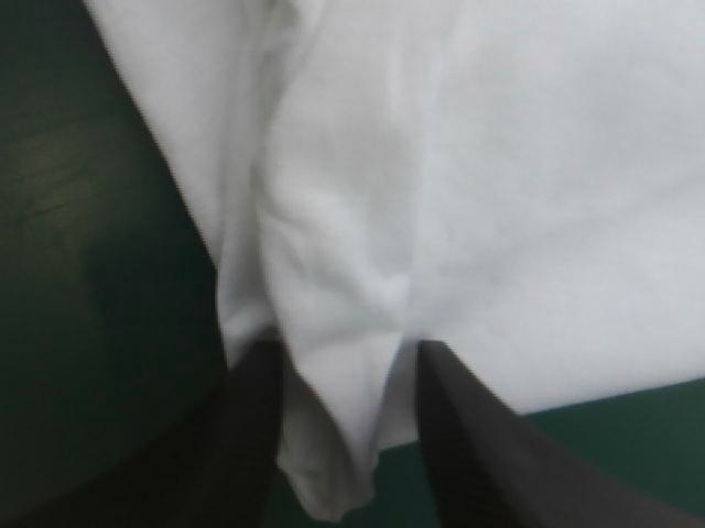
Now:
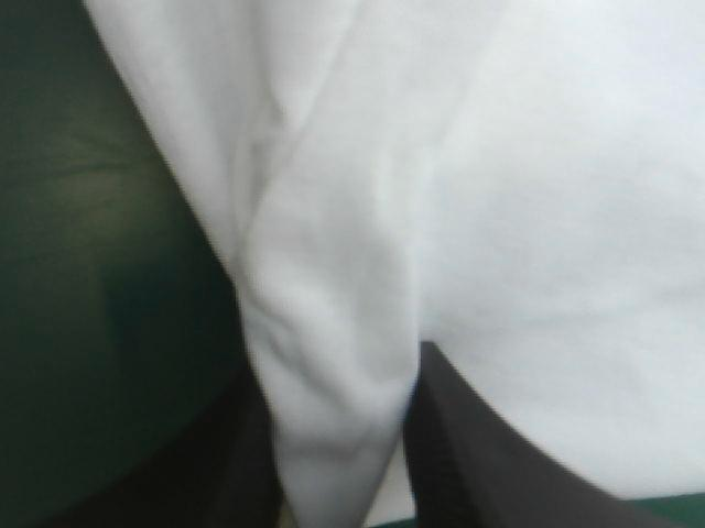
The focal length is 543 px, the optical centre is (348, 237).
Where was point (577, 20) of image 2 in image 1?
out of view
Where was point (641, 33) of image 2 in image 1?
out of view
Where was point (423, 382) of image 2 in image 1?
on the gripper
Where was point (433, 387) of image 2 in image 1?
on the gripper
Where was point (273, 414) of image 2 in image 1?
on the gripper
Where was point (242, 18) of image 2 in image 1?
out of view
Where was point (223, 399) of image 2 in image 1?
on the gripper
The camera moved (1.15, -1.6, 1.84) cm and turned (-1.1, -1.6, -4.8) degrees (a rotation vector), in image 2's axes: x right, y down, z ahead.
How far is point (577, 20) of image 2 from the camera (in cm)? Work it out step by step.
In image 1: out of view, so can't triangulate
Estimated depth ≈ 9.9 cm
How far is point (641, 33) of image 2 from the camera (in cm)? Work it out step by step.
In image 1: out of view, so can't triangulate
Estimated depth ≈ 10.0 cm
